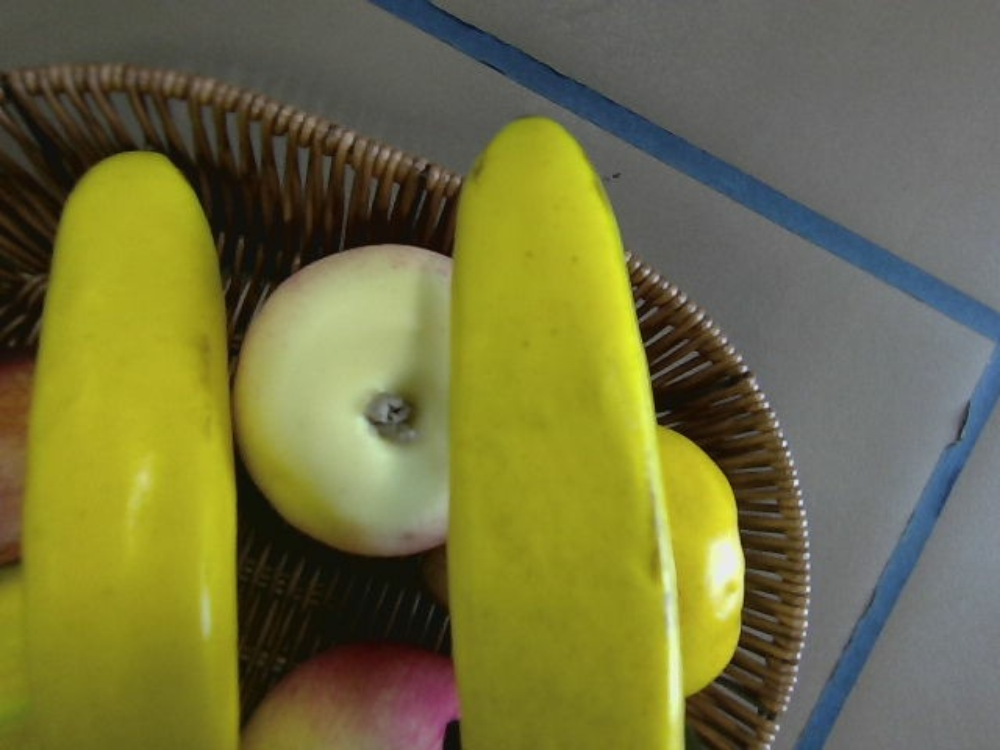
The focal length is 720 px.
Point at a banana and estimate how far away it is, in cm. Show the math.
Location: (560, 558)
Edge pixels: (451, 443), (656, 429)
Apparent size = √((656 - 451)² + (443 - 429)²) = 205 px
True size ≈ 3.3 cm
Distance = focal length · true size / apparent size = 720 · 3.3 / 205 = 11.6 cm
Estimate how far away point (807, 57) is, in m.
0.248
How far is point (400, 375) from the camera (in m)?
0.164
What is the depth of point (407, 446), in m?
0.164
